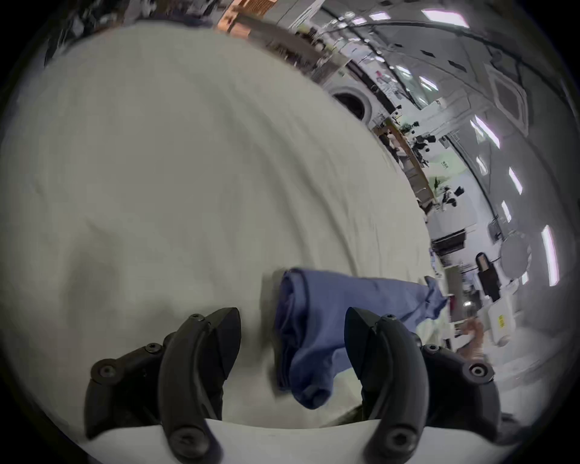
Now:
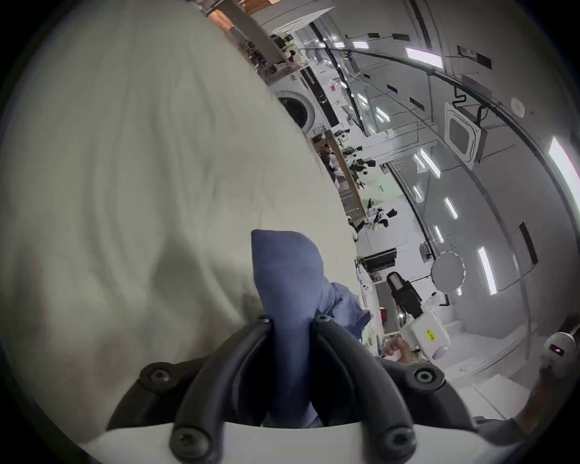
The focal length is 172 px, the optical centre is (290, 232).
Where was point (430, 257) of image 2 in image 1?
[499, 238]
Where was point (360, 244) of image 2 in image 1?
[430, 227]
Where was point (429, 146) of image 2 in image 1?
[482, 112]
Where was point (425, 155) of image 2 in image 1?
[481, 122]
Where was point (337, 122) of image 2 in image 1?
[393, 107]
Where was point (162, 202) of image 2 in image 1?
[336, 248]
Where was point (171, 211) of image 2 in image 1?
[341, 253]
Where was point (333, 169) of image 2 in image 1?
[395, 150]
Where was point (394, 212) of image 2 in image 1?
[461, 190]
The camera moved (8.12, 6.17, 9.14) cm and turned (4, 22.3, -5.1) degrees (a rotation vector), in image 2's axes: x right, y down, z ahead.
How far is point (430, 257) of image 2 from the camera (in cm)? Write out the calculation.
In image 1: (499, 238)
Lens distortion: too large to triangulate
Depth by eye ≈ 561.7 cm
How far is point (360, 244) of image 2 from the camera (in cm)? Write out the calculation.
In image 1: (430, 227)
Lens distortion: too large to triangulate
Depth by eye ≈ 492.4 cm
